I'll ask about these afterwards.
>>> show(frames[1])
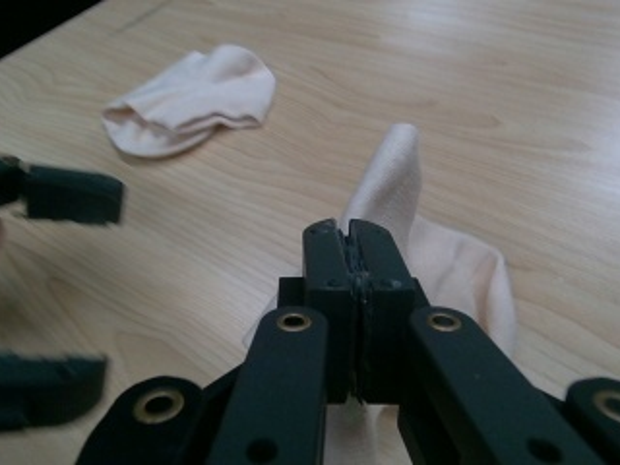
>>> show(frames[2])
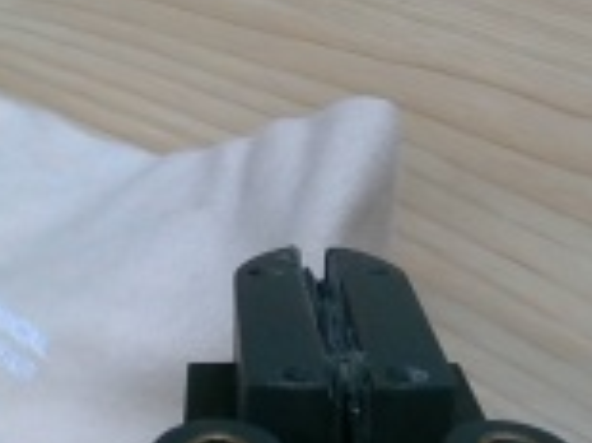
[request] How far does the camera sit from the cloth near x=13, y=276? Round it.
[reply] The cloth near x=13, y=276 sits about 14 cm away.
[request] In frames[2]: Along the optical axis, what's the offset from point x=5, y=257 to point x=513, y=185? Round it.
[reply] It's 3 cm deeper.
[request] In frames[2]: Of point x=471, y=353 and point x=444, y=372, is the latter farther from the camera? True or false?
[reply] False
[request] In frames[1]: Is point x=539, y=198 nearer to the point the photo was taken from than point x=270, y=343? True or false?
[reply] False
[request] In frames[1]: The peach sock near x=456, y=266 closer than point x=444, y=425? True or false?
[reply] False
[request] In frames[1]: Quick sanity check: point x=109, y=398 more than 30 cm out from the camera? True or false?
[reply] False
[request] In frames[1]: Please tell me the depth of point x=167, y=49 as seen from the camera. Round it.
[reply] Roughly 36 cm.
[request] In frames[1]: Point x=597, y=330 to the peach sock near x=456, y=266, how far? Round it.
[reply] My estimate is 6 cm.
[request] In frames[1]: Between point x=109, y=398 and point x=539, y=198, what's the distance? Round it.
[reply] Straight line: 23 cm.
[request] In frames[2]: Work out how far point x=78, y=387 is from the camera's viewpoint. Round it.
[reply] Estimated at 12 cm.
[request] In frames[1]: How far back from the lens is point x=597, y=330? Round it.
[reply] Depth: 17 cm.
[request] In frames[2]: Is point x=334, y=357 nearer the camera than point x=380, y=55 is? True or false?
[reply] True
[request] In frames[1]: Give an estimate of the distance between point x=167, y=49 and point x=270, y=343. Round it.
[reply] 36 cm or so.
